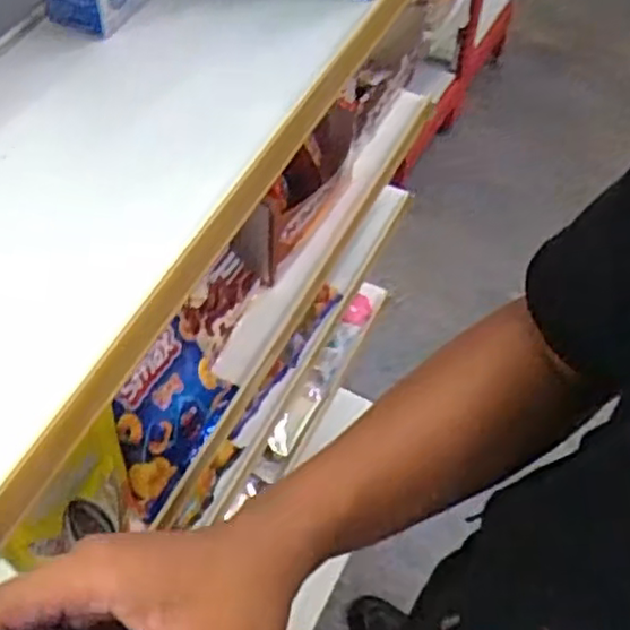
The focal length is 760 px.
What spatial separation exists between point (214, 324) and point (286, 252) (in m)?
0.107

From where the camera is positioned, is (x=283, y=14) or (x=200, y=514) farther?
(x=200, y=514)

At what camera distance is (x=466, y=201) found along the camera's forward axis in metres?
2.064

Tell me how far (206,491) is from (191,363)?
0.702 feet

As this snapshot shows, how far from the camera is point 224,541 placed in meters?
0.321

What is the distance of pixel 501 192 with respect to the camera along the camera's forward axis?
83.05 inches

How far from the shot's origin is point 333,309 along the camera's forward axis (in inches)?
36.97

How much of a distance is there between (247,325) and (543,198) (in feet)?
5.198

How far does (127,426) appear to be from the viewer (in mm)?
569

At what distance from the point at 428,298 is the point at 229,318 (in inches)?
54.99

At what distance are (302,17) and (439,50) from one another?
1498mm

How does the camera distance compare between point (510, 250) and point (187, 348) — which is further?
point (510, 250)

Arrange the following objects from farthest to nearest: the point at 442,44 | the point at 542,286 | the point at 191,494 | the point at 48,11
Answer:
the point at 442,44 > the point at 191,494 > the point at 48,11 > the point at 542,286

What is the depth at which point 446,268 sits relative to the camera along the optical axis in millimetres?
2056

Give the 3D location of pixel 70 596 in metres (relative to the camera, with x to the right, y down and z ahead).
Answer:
(-0.090, 0.103, 0.279)

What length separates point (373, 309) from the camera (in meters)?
1.248

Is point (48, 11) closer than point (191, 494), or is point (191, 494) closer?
point (48, 11)

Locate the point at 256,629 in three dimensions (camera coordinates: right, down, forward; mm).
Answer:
(-23, 115, 293)

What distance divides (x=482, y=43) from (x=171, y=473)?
2167 mm

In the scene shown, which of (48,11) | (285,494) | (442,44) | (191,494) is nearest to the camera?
(285,494)

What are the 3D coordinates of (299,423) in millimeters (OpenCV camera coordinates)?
(-26, 150, 1097)

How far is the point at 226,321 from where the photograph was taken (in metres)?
0.699

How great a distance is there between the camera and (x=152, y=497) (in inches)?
24.09
